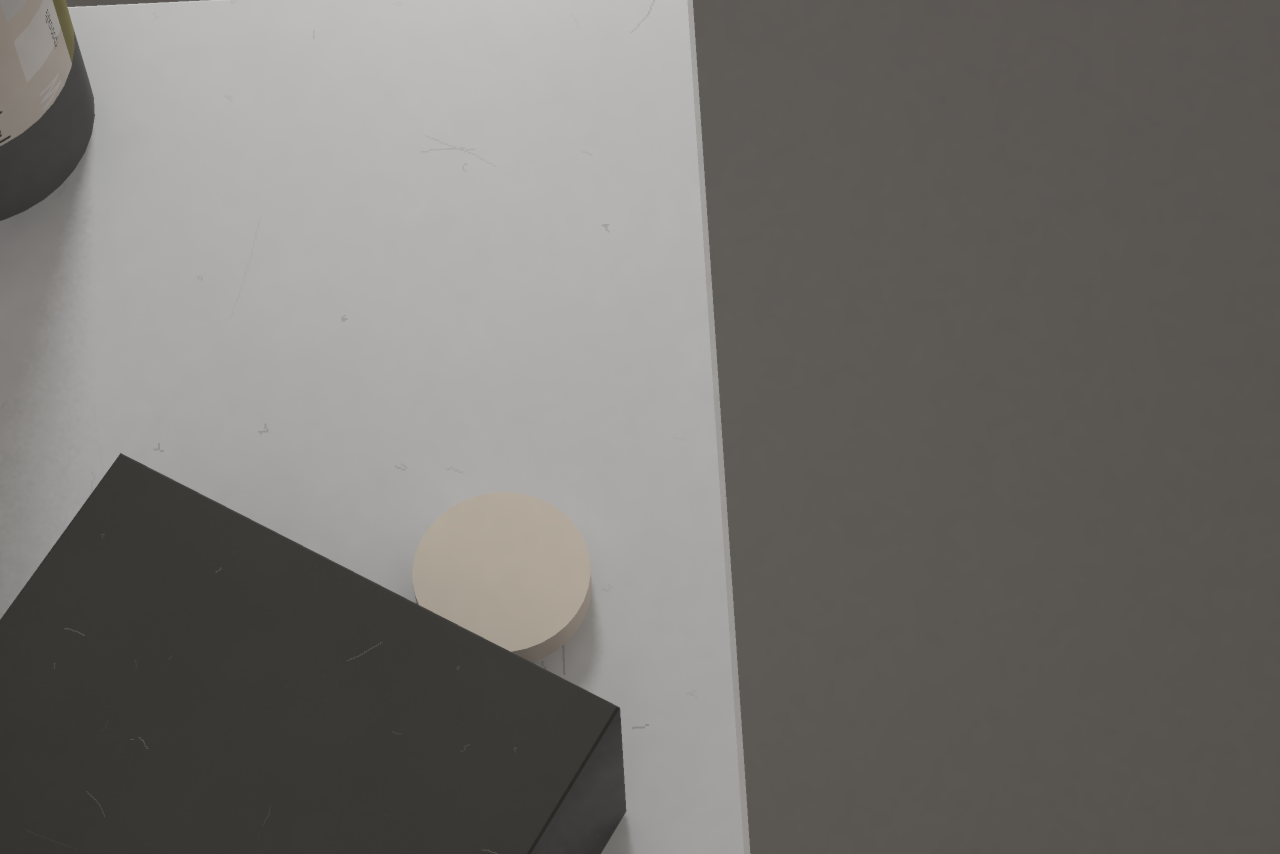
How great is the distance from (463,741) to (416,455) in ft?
0.522

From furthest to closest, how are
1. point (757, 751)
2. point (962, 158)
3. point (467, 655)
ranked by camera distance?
point (962, 158), point (757, 751), point (467, 655)

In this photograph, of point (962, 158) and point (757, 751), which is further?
point (962, 158)

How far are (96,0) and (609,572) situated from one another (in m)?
1.244

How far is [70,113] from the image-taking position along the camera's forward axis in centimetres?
104.7

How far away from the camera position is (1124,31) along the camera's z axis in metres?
2.100

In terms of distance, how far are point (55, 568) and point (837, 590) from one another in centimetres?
104.3

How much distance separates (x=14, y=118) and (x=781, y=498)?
0.973 meters

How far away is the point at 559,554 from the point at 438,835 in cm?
14.2

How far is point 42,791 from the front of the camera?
0.869 m

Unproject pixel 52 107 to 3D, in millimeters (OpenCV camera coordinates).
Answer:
(-195, -106, 1032)

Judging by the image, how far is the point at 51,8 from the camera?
1007 millimetres

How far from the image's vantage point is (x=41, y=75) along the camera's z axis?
101.5 centimetres

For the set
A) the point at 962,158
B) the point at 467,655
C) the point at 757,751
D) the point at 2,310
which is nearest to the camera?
the point at 467,655

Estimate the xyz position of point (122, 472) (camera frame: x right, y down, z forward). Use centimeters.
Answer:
(-15.3, 1.3, 91.7)

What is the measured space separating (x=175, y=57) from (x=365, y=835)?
344mm

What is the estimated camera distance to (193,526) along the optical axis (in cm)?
90.8

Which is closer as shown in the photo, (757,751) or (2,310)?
(2,310)

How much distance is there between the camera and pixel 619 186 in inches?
41.68

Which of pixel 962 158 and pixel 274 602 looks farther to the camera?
pixel 962 158

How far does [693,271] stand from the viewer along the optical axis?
41.01 inches

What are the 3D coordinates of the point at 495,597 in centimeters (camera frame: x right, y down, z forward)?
(-4.5, 5.3, 97.2)

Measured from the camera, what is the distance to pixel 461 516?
0.986 meters
